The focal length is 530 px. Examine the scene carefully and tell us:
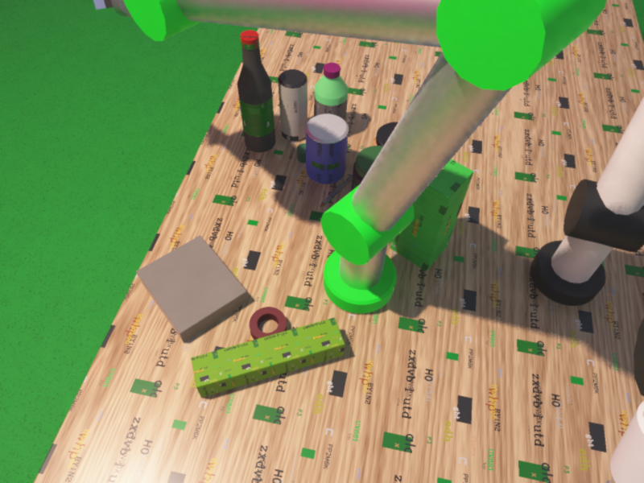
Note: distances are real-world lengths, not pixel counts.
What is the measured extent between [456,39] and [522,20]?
0.184 ft

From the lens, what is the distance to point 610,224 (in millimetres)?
699

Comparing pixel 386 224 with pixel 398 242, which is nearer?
pixel 386 224

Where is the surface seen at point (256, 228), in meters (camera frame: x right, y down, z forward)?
(-0.113, -0.023, 0.915)

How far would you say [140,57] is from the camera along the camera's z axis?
222.7 centimetres

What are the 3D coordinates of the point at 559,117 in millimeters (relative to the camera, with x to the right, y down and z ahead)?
(492, -257, 1101)

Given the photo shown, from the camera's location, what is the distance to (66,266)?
63.01 inches

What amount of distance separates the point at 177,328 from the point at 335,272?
0.815 feet

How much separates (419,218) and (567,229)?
0.206 metres

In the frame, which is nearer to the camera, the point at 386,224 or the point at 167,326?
the point at 386,224

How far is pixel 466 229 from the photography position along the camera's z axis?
922mm

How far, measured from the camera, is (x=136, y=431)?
70.8cm

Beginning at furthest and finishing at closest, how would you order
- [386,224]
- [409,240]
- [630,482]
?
[409,240]
[386,224]
[630,482]

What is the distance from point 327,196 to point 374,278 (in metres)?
0.230

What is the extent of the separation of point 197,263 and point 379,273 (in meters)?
0.285

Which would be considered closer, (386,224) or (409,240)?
(386,224)

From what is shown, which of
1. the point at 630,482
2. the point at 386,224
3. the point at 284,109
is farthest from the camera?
the point at 284,109

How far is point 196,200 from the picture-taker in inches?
37.38

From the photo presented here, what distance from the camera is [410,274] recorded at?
0.865 metres

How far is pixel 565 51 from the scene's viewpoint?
124.2 centimetres

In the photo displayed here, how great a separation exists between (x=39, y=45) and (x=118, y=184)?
0.947 m

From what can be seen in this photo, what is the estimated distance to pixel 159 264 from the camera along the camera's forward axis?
0.831 m

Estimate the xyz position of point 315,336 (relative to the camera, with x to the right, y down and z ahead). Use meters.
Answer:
(-0.009, 0.134, 0.753)
